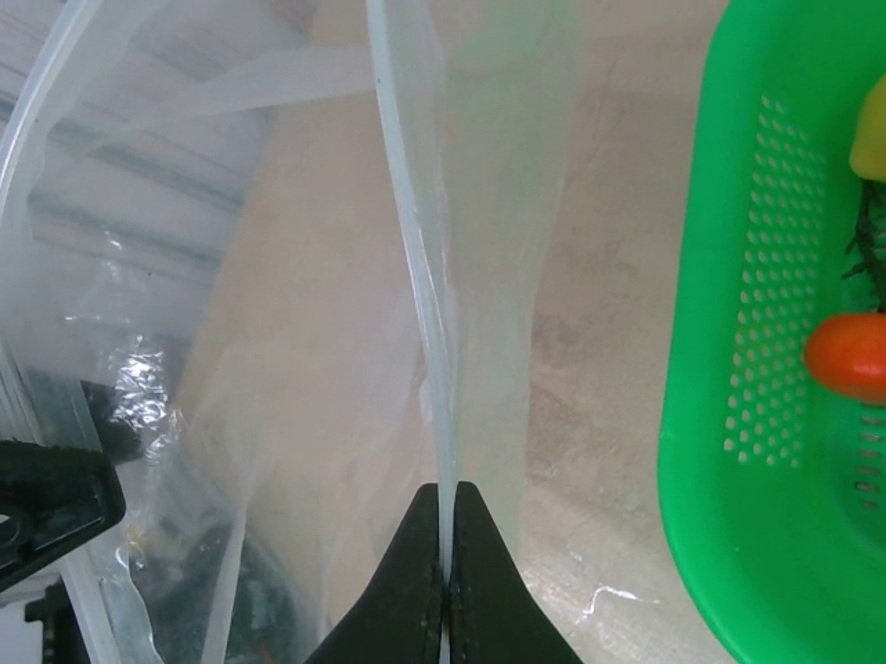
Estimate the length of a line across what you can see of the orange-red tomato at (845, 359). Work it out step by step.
Actual size ≈ 3.0 cm
Edge pixels: (845, 314), (845, 394)
Size in the image = 394 − 314 = 80 px
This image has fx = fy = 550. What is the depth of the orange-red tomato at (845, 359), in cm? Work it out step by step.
Distance = focal length × actual size / size in the image = 550 × 3.0 / 80 = 20.6 cm
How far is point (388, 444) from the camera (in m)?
0.380
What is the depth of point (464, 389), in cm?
34.1
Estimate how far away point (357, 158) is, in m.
0.472
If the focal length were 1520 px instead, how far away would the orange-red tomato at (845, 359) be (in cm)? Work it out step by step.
Distance = focal length × actual size / size in the image = 1520 × 3.0 / 80 = 57.0 cm
